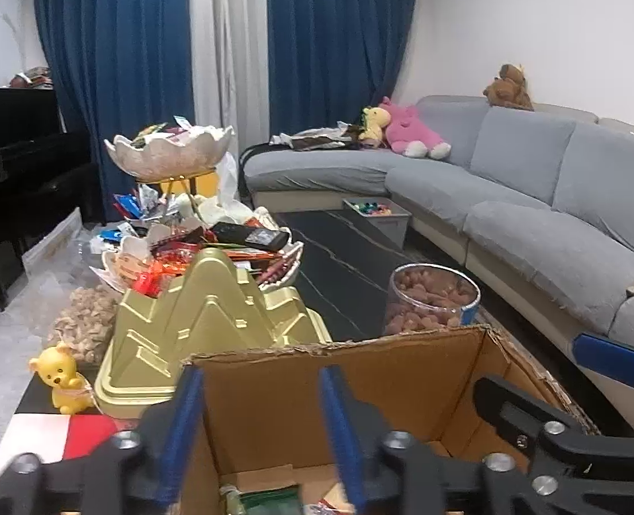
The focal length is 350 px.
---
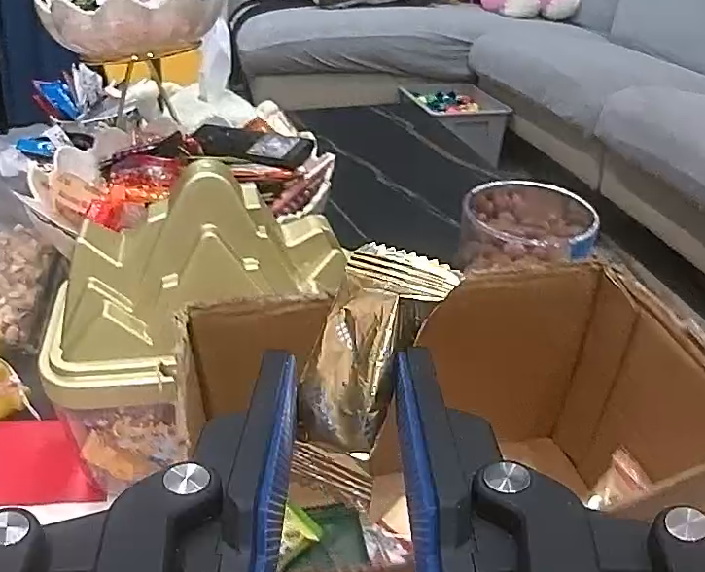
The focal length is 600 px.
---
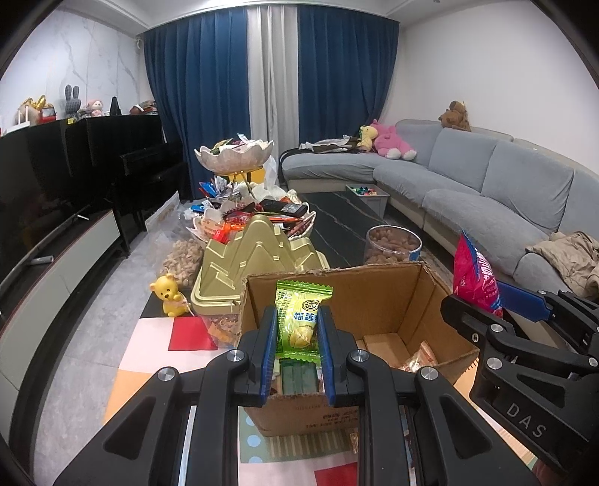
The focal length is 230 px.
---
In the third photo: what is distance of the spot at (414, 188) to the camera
About 127.0 cm
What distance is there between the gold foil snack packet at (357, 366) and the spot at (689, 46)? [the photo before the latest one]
About 196.4 cm
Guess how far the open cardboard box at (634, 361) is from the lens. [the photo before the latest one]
About 30.5 cm
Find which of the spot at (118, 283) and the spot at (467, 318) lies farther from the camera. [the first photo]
The spot at (118, 283)
